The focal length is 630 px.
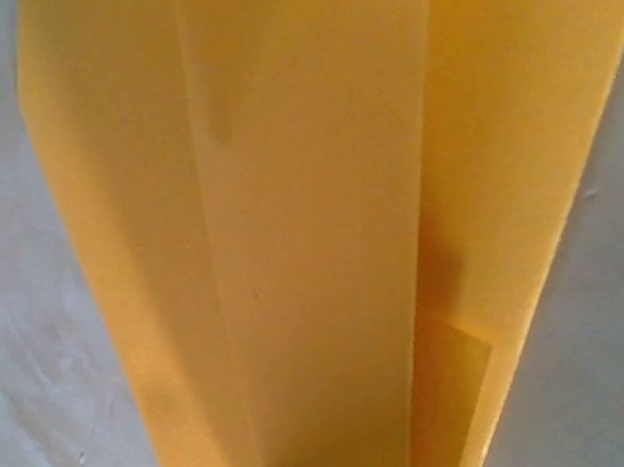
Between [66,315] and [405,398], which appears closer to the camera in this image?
[405,398]

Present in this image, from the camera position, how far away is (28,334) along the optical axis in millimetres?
129

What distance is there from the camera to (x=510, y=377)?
66 mm

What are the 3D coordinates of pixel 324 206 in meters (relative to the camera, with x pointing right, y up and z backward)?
(0.001, 0.003, -0.077)

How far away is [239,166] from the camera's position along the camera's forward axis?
84 millimetres

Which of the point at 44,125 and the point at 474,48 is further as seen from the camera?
the point at 44,125

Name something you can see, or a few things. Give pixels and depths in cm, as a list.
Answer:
- paper (308, 223): 7.9 cm

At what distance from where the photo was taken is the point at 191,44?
0.086m

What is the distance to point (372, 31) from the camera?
7.0cm

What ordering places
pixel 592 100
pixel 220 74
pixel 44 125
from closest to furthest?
pixel 592 100 < pixel 220 74 < pixel 44 125

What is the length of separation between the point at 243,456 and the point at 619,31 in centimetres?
7.1

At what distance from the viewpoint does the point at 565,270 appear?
62mm

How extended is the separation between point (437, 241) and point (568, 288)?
14 millimetres

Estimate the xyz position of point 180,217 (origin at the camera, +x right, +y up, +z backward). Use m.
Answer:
(-0.020, 0.002, -0.094)

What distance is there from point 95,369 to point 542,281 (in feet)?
0.276

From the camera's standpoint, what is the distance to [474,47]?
64 mm

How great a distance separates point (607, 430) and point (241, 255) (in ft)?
0.159

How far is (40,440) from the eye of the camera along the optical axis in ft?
0.436
